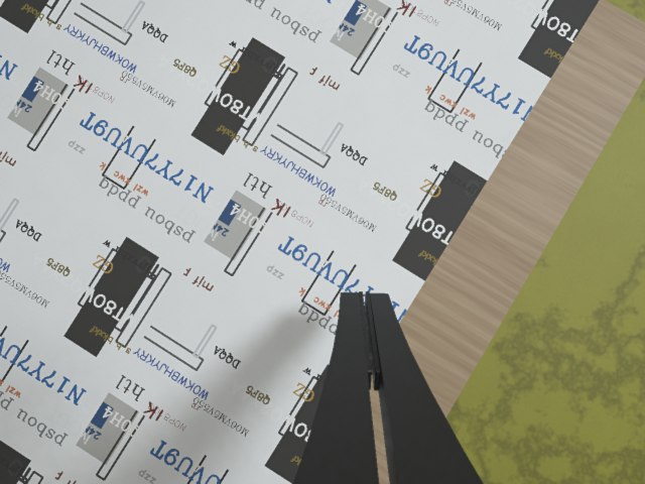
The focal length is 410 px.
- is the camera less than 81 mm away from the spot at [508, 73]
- No.
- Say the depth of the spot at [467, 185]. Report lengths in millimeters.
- Roughly 152 mm.
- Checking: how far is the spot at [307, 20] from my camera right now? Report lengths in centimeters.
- Roughly 15.5 cm.
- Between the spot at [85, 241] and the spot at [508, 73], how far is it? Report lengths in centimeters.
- Roughly 17.2 cm.
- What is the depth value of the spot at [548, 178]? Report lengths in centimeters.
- Roughly 15.2 cm.
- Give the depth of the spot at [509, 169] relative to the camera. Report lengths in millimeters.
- Roughly 152 mm.
